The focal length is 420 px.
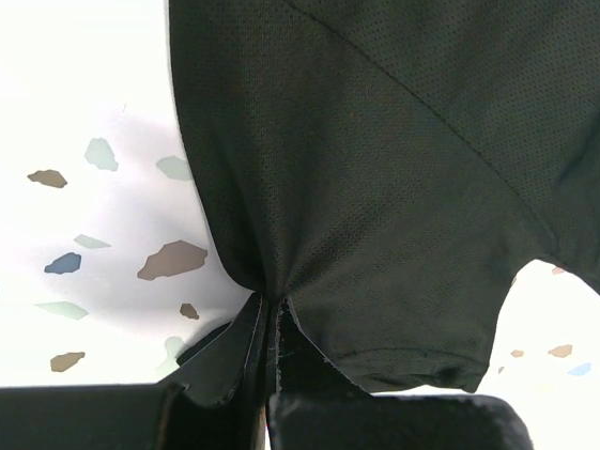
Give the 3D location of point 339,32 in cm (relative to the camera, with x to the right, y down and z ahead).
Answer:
(1.1, -5.3, 11.5)

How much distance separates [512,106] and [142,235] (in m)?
0.129

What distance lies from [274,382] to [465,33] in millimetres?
112

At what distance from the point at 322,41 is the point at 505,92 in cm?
6.7

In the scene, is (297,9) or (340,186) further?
(340,186)

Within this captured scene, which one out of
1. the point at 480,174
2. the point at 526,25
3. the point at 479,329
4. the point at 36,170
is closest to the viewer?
the point at 36,170

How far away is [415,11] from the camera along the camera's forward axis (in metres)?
0.117

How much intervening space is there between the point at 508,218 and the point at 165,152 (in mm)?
132

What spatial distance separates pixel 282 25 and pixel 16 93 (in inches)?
2.65

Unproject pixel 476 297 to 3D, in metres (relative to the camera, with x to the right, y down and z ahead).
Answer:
(0.077, 0.032, 0.182)

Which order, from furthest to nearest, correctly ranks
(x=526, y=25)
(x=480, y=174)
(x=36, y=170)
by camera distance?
1. (x=480, y=174)
2. (x=526, y=25)
3. (x=36, y=170)

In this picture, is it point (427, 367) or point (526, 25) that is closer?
point (526, 25)

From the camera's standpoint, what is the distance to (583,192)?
0.563 ft

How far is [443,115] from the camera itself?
5.41 inches

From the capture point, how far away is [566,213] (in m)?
0.174

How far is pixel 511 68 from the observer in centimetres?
13.5

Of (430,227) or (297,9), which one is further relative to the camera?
(430,227)

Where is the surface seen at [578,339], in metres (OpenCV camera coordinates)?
(0.151, 0.062, 0.225)

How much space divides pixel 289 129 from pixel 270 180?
1.6cm

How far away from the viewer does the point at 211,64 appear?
4.23 inches

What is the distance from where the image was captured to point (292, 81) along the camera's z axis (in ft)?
0.387

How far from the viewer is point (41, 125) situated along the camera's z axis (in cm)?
10.3

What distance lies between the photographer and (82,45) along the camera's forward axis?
0.318 ft
